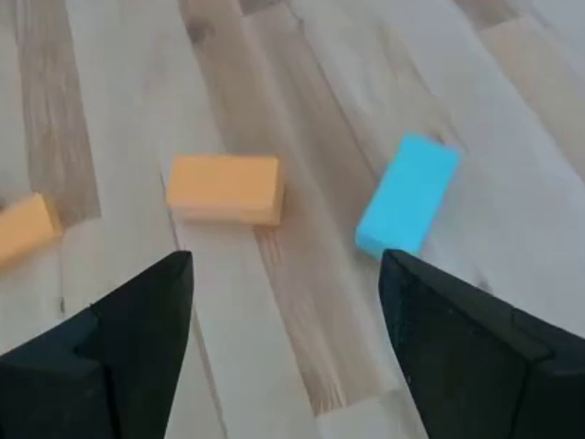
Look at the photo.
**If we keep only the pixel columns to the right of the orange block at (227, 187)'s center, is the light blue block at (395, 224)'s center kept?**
yes

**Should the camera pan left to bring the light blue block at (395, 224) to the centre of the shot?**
no

